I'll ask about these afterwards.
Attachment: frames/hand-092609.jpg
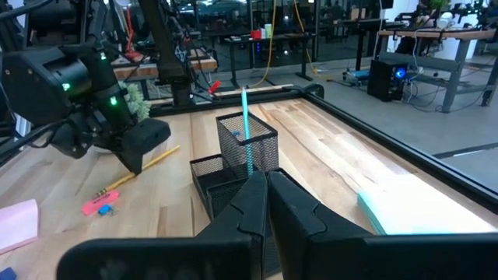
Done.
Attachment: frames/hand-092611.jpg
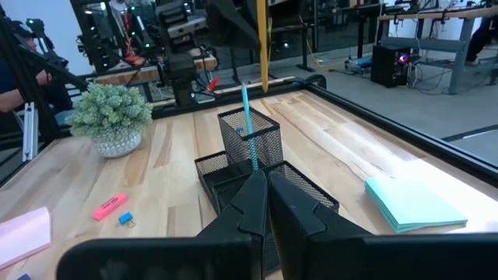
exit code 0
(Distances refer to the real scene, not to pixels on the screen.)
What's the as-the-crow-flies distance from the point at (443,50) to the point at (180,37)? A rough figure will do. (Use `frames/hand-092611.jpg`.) 3495 millimeters
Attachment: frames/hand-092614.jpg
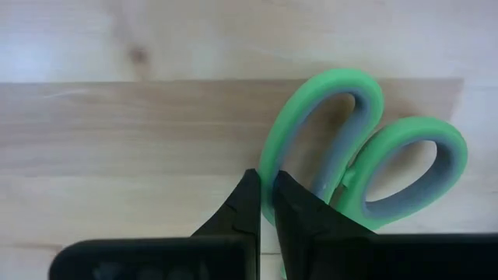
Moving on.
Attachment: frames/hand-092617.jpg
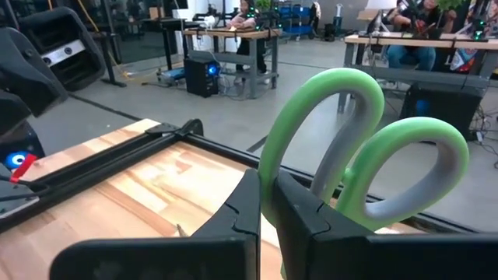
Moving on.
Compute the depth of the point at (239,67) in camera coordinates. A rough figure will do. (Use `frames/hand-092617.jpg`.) 3790 millimeters
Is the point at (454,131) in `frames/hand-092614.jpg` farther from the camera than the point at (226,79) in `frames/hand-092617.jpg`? nope
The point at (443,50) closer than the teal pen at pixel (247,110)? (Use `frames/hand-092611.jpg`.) nope
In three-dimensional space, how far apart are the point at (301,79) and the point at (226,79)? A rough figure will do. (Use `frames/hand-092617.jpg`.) 1329 millimeters
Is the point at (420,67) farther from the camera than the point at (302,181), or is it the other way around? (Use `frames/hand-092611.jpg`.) the point at (420,67)
